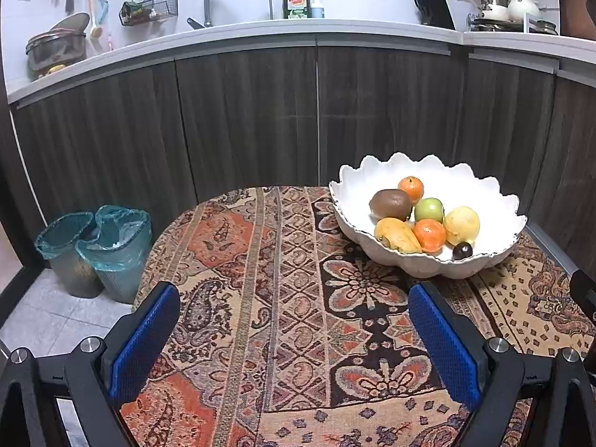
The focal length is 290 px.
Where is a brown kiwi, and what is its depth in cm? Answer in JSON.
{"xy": [391, 202], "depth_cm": 38.8}
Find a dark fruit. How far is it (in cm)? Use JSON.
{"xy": [462, 249], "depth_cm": 32.1}
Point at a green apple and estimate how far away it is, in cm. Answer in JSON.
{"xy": [428, 208], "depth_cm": 37.5}
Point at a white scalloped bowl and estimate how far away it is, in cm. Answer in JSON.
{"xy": [457, 186], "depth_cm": 44.2}
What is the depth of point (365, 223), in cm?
41.6
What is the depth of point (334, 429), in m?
0.177
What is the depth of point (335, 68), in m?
0.728
